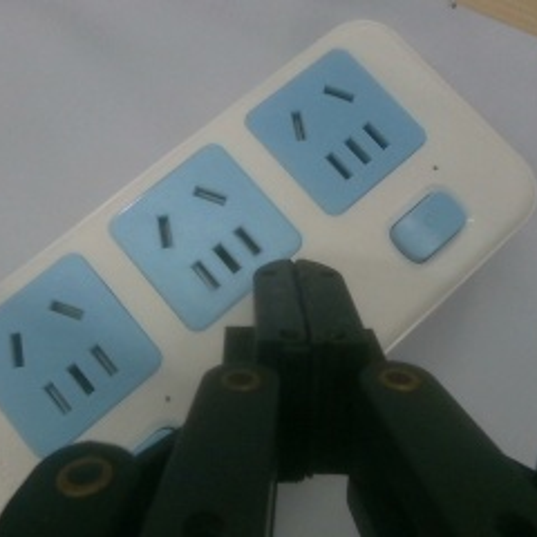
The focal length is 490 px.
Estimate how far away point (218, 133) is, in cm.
12.0
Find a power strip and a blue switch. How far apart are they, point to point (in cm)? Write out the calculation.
Power strip: at (224, 224), depth ≈ 11.5 cm
Blue switch: at (428, 224), depth ≈ 11.6 cm
Gap across the image ≈ 4.8 cm
Depth gap = 11.6 − 11.5 = 0.1 cm
Straight-line distance = √(gap across the image² + depth gap²) = √(4.8² + 0.1²) = 4.8 cm
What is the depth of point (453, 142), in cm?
12.1
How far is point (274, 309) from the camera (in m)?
0.082
